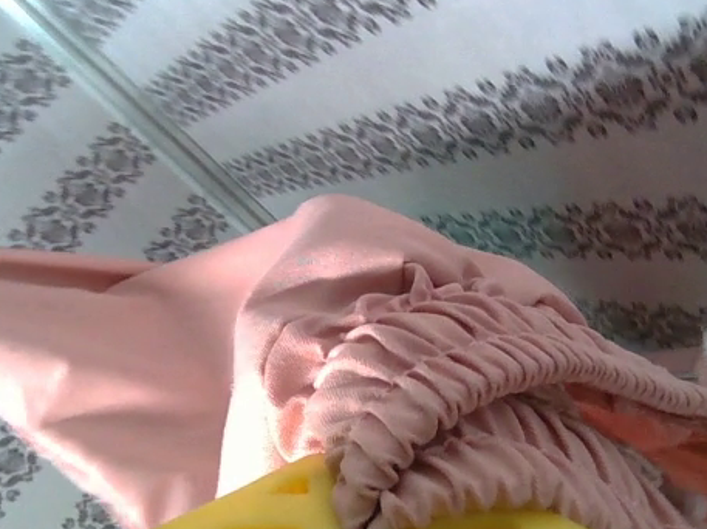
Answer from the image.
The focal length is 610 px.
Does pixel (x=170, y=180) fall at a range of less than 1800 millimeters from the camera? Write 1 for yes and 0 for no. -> 1
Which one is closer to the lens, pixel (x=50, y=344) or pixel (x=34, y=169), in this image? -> pixel (x=50, y=344)
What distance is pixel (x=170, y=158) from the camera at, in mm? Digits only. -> 795
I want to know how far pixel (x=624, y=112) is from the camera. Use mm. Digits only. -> 390
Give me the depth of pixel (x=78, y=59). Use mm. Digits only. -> 717
